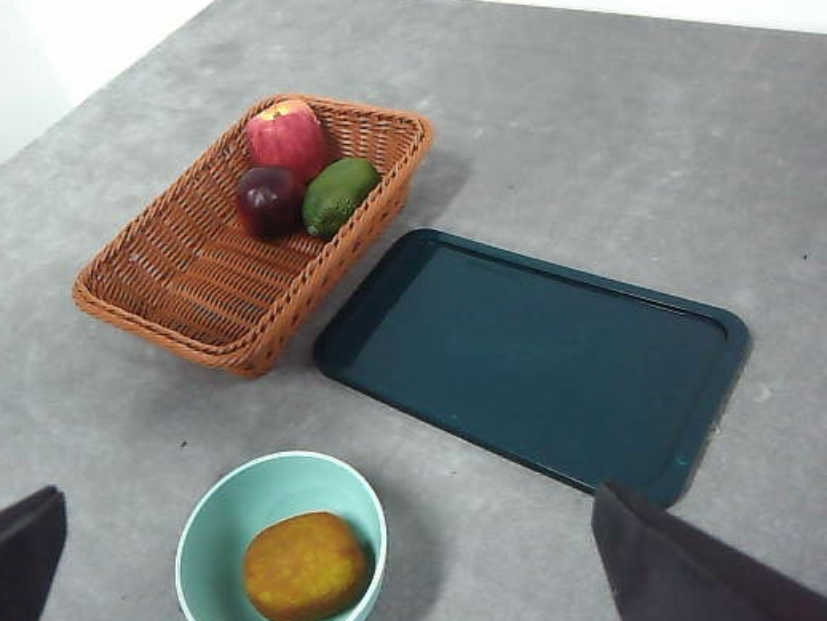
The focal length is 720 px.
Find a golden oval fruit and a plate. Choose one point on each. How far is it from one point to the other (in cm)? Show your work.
Golden oval fruit: pixel (305, 569), depth ≈ 39.7 cm
Plate: pixel (534, 361), depth ≈ 49.4 cm
Gap across the image ≈ 18.9 cm
Depth gap = 49.4 - 39.7 = 9.7 cm
Straight-line distance = √(gap across the image² + depth gap²) = √(18.9² + 9.7²) = 21.2 cm
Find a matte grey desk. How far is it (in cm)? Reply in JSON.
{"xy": [698, 130], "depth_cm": 61.0}
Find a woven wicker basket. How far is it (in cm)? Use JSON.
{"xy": [245, 241], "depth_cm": 63.4}
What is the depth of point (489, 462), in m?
0.458
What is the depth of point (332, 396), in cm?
51.8
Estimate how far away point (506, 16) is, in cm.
79.6
